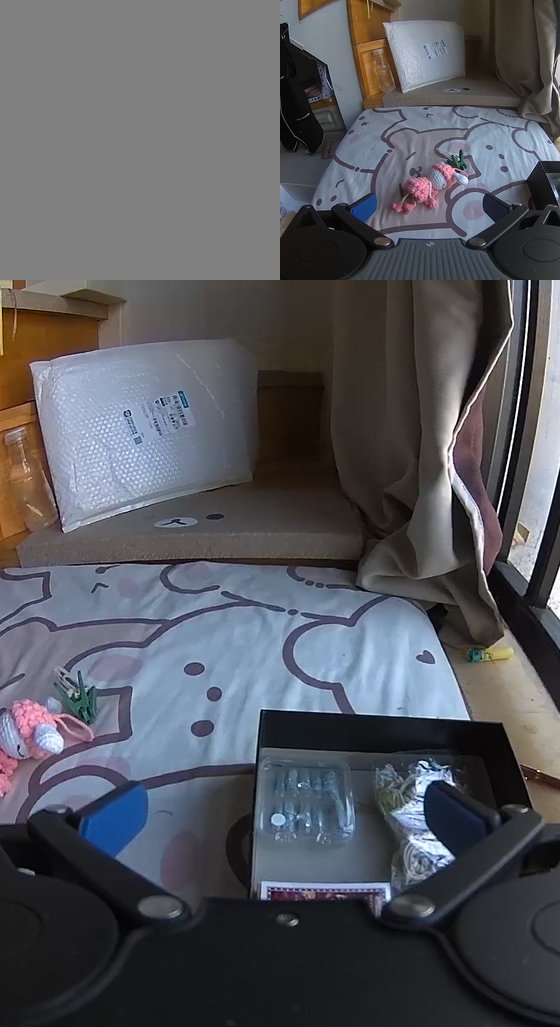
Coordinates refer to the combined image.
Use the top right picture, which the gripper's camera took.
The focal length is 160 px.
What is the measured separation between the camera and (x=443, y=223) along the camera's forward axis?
0.26 meters

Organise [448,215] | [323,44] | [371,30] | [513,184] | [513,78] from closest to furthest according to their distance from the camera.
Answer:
1. [448,215]
2. [513,184]
3. [323,44]
4. [371,30]
5. [513,78]

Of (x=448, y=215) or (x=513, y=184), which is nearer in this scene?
(x=448, y=215)

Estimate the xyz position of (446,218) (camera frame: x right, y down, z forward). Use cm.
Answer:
(4.9, 14.4, 26.9)

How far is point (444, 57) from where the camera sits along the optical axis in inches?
26.28

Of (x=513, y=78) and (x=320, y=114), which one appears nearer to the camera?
(x=513, y=78)

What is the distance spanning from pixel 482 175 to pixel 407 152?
0.20 meters

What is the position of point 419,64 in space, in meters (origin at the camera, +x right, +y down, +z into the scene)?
(-0.006, -0.313, 0.613)

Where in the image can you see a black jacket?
[283,97]

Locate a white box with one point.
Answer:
(283, 193)

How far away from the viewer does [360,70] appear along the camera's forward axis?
54.1 centimetres

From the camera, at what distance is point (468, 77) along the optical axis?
753 mm

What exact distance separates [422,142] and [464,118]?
0.18 m

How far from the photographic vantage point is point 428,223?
0.27m

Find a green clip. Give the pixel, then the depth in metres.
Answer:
(457, 161), 0.336 metres

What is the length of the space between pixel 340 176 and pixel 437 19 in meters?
1.04

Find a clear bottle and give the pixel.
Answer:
[383, 69]

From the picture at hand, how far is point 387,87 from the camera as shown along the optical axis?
63.3 cm

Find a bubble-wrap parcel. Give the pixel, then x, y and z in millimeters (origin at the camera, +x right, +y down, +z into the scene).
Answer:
(428, 54), at (31, -373, 620)

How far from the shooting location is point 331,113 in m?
0.71

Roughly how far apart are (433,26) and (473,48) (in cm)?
40.5

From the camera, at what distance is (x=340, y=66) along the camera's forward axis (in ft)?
1.74
